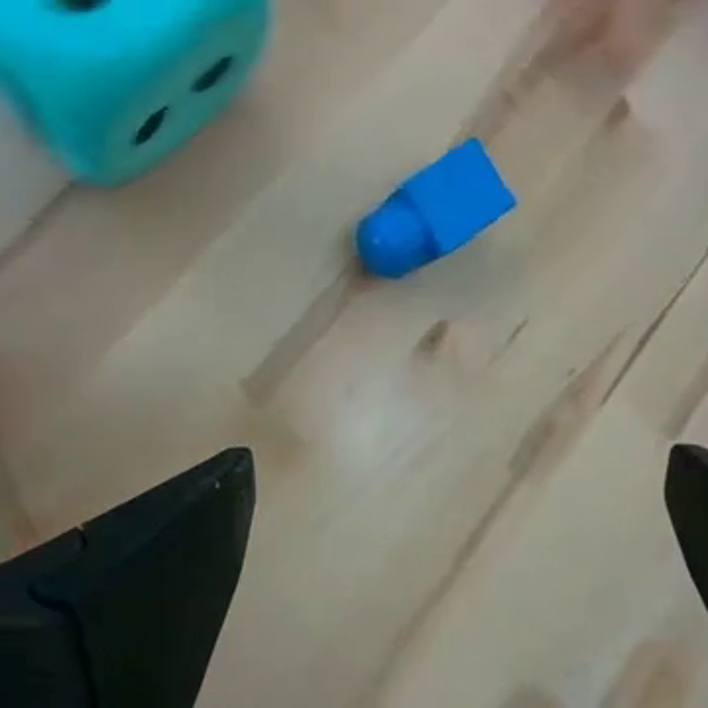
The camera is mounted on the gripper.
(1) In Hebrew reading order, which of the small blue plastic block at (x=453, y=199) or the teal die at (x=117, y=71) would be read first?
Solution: the small blue plastic block
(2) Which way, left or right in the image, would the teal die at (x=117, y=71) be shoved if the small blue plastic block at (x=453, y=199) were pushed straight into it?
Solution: left
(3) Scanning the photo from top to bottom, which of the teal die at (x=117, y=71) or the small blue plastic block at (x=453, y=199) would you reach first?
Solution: the teal die
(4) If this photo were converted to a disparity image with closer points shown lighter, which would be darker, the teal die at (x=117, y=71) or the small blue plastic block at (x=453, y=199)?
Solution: the small blue plastic block
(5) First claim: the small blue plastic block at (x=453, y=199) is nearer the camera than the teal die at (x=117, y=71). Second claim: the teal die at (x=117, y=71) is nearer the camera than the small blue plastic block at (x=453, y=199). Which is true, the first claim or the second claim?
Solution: the second claim
